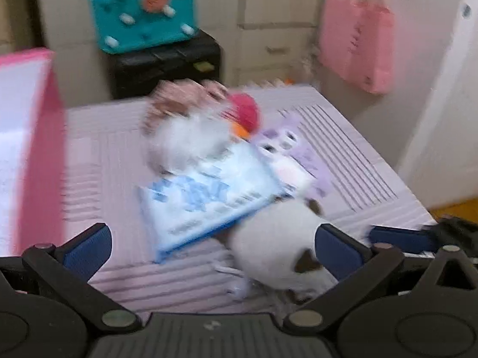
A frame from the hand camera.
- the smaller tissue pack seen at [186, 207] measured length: 11.7 cm
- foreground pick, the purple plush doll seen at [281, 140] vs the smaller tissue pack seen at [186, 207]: the smaller tissue pack
